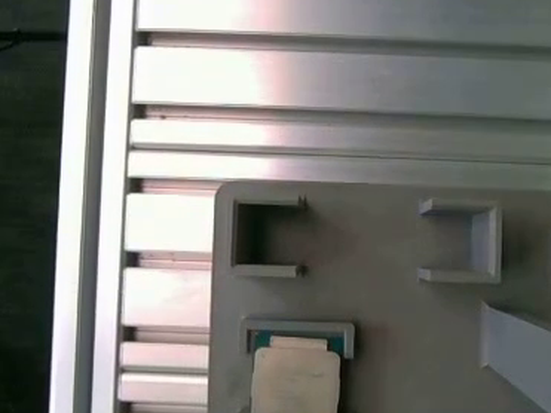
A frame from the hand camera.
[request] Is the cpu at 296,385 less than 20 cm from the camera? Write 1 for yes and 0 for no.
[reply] 0
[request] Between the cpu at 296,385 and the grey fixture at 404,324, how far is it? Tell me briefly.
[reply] About 6.4 cm, straight-line.
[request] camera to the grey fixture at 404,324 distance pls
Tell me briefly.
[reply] The depth is 30.0 cm.
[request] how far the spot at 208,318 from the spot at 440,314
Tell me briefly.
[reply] ~12.2 cm
